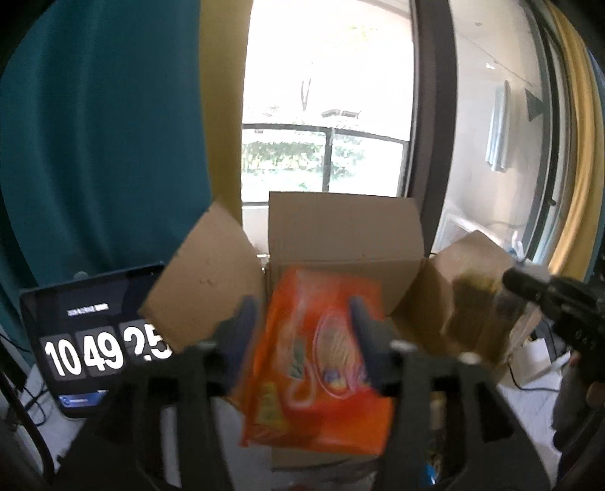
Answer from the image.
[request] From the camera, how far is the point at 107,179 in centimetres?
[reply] Approximately 16.8 centimeters
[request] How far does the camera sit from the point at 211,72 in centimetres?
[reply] Approximately 15.5 centimeters
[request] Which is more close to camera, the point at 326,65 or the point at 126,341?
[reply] The point at 126,341
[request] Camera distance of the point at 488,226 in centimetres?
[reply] Approximately 168.9 centimeters
